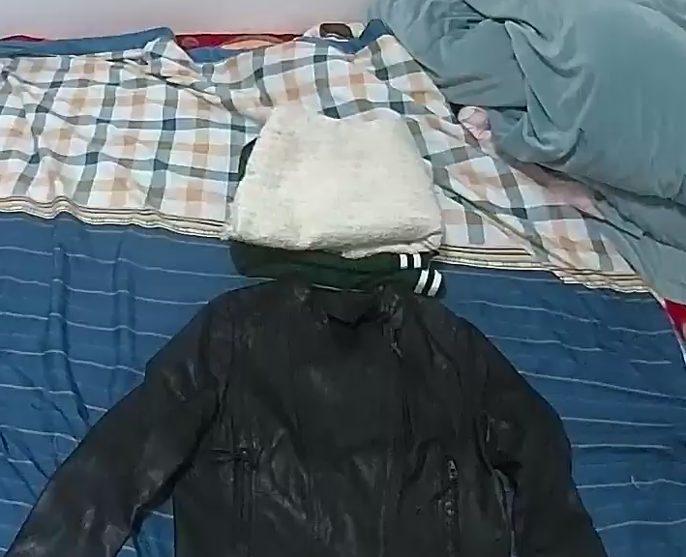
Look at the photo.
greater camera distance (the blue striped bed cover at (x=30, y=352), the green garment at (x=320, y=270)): green garment
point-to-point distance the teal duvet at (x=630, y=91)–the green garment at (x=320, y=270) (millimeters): 589
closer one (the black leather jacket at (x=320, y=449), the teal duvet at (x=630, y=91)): black leather jacket
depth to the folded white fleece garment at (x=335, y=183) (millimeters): 867
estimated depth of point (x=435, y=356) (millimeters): 816
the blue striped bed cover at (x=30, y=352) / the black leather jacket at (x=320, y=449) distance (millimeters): 422
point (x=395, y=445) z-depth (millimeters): 720
